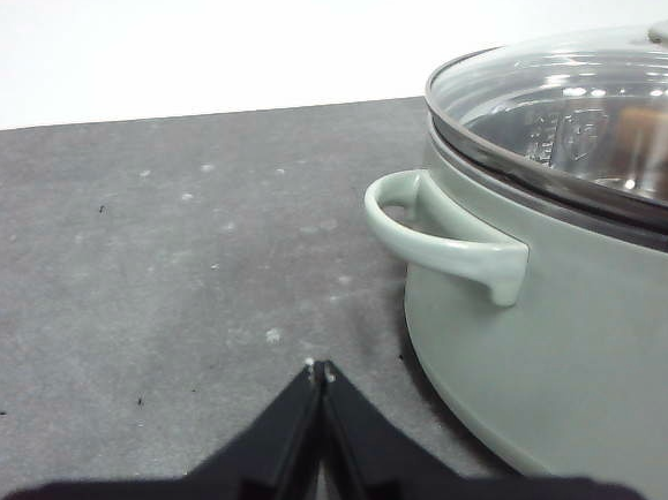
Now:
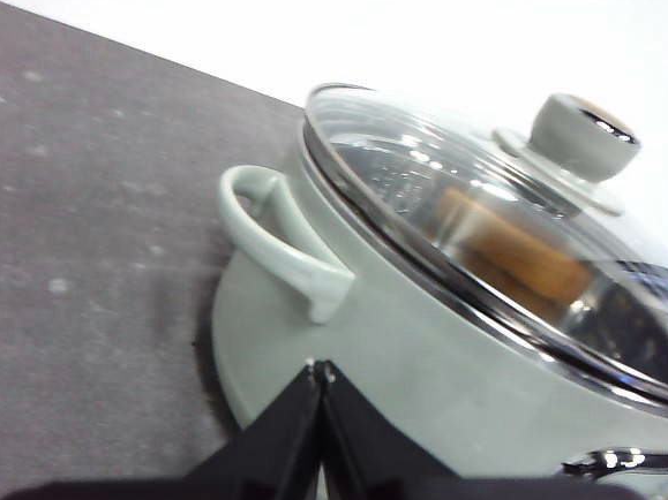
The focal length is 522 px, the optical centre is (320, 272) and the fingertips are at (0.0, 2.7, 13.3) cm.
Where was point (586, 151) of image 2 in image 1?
out of view
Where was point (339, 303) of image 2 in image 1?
[521, 280]
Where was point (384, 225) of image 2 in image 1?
[544, 184]
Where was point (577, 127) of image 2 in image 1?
out of view
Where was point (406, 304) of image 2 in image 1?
[600, 260]
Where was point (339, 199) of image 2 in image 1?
[487, 175]
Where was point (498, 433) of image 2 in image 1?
out of view
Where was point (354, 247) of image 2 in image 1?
[518, 217]
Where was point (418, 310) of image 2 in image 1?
[617, 262]
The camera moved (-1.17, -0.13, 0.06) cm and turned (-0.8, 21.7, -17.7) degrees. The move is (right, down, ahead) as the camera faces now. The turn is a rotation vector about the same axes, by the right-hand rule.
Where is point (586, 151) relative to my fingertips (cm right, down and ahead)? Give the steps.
In image 1: out of view, so can't triangulate
Estimated depth ~ 22.4 cm
Right of the camera = (x - centre x) * depth / focal length = (586 - 320) * 22.4 / 522 = 11.4 cm
Down from the camera = (y - centre y) * depth / focal length = (151 - 272) * 22.4 / 522 = -5.2 cm
Offset = (right, down, depth) - fingertips = (11.4, -5.2, 22.4) - (0.0, 2.7, 13.3) = (11.4, -7.9, 9.1) cm
Would the fingertips close on that exact spot? no
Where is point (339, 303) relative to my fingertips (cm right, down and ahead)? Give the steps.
In image 1: (521, 280)
Lens distortion: small
Without the rotation = (521, 280) rotated by (0.8, -21.7, 17.7) degrees = (307, 300)
Shift in x = 307 - 339 = -32 px
Pixels from centre = 307 - 320 = -13 px
Depth = (focal length * move right - pixels from centre * move ahead) / shift = (522 * (-1.17) - (-13) * 0.06) / (-32) = (-610.74 - (-0.78)) / (-32) = -609.96 / (-32) = 19.1 cm
Right of the camera = (x - centre x) * depth / focal length = (339 - 320) * 19.1 / 522 = 0.7 cm
Down from the camera = (y - centre y) * depth / focal length = (303 - 272) * 19.1 / 522 = 1.1 cm
Offset = (right, down, depth) - fingertips = (0.7, 1.1, 19.1) - (0.0, 2.7, 13.3) = (0.7, -1.6, 5.8) cm
Would the fingertips close on that exact spot? no
